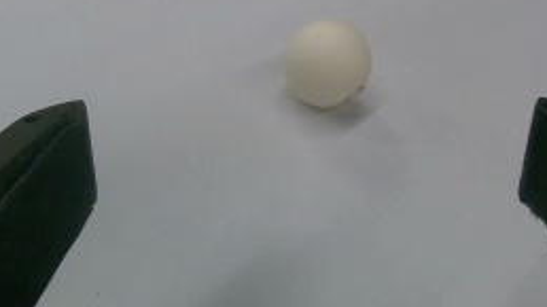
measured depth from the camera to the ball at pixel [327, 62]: 19.3 centimetres.
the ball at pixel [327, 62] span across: 3.7 centimetres.
